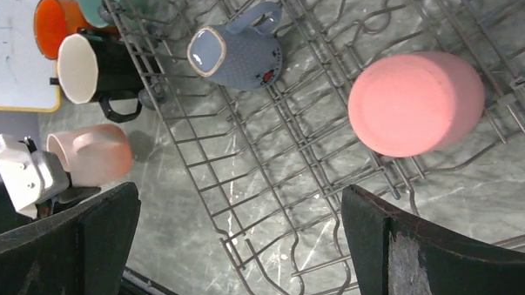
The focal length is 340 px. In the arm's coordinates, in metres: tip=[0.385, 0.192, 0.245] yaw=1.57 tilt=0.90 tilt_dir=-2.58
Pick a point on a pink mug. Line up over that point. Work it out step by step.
Pink mug: at (415, 103)
Going straight down, the gripper lands at: (380, 135)
Offset right in the picture ≈ 0.051 m
Offset up in the picture ≈ 0.036 m
Picture right, in the arm's axes = (cos(yaw), sin(yaw)) = (cos(1.57), sin(1.57)) = (0.001, 1.000)
Picture up, in the arm's axes = (-sin(yaw), cos(yaw)) = (-1.000, 0.001)
Move = offset right × picture right + offset up × picture up = 0.051 × (0.001, 1.000) + 0.036 × (-1.000, 0.001) = (-0.036, 0.051) m
Goal = tip + move = (0.385, 0.192) + (-0.036, 0.051) = (0.349, 0.243) m
Distance to move = √((-0.036)² + 0.051²) = 0.062 m
Lined up before moving (within 0.02 m)? 0.062 ≥ 0.02, so no
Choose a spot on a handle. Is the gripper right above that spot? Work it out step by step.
Handle: at (268, 7)
Going straight down, the gripper lands at: (380, 135)
Offset right in the picture ≈ -0.096 m
Offset up in the picture ≈ 0.123 m
Picture right, in the arm's axes = (cos(yaw), sin(yaw)) = (cos(1.57), sin(1.57)) = (0.001, 1.000)
Picture up, in the arm's axes = (-sin(yaw), cos(yaw)) = (-1.000, 0.001)
Move = offset right × picture right + offset up × picture up = -0.096 × (0.001, 1.000) + 0.123 × (-1.000, 0.001) = (-0.123, -0.096) m
Goal = tip + move = (0.385, 0.192) + (-0.123, -0.096) = (0.262, 0.096) m
Distance to move = √((-0.123)² + (-0.096)²) = 0.156 m
Lined up (within 0.02 m)? 0.156 ≥ 0.02, so no
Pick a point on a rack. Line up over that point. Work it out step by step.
Rack: at (270, 156)
Going straight down, the gripper lands at: (380, 135)
Offset right in the picture ≈ -0.127 m
Offset up in the picture ≈ -0.034 m
Picture right, in the arm's axes = (cos(yaw), sin(yaw)) = (cos(1.57), sin(1.57)) = (0.001, 1.000)
Picture up, in the arm's axes = (-sin(yaw), cos(yaw)) = (-1.000, 0.001)
Move = offset right × picture right + offset up × picture up = -0.127 × (0.001, 1.000) + (-0.034) × (-1.000, 0.001) = (0.034, -0.127) m
Goal = tip + move = (0.385, 0.192) + (0.034, -0.127) = (0.419, 0.065) m
Distance to move = √(0.034² + (-0.127)²) = 0.131 m
Lined up before moving (within 0.02 m)? 0.131 ≥ 0.02, so no
